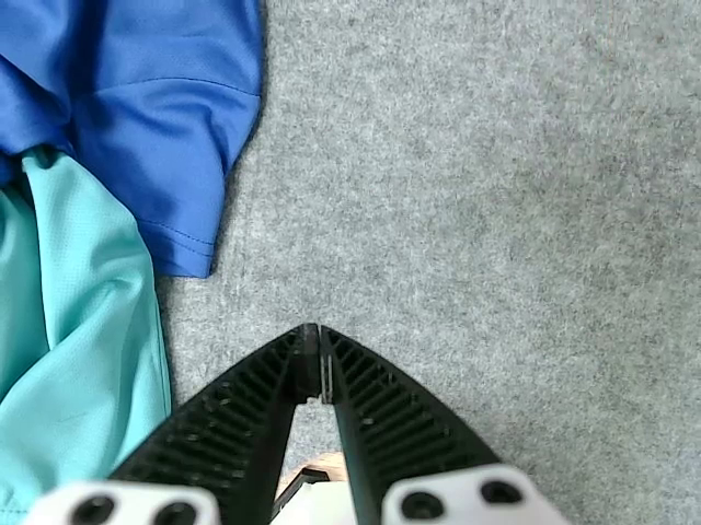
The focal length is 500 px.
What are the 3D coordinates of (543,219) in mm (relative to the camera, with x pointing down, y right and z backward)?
(-20, 106, -258)

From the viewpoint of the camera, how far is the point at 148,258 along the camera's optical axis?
23.6cm

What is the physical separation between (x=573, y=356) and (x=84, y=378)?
0.784ft

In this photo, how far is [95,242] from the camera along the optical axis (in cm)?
21.4

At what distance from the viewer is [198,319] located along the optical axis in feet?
0.875

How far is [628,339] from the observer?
26.1cm

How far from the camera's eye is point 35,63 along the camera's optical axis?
0.221 metres

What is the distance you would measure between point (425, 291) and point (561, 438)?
106 mm

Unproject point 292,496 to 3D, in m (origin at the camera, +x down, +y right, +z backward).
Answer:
(0.129, -0.024, -0.270)

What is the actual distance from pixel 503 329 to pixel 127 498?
0.223 metres

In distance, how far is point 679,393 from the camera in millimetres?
262

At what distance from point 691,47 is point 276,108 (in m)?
0.212

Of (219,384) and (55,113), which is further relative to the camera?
(55,113)

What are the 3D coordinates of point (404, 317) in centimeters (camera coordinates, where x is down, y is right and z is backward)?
(3.2, 3.5, -26.3)

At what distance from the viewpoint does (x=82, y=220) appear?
0.210 meters

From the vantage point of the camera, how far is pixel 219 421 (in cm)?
9.4

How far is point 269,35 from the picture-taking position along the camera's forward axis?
25.4 centimetres

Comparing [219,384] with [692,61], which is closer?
[219,384]

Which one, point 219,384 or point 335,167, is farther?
point 335,167

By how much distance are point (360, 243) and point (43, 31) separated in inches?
6.84

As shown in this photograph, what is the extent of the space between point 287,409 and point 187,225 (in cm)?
16.3
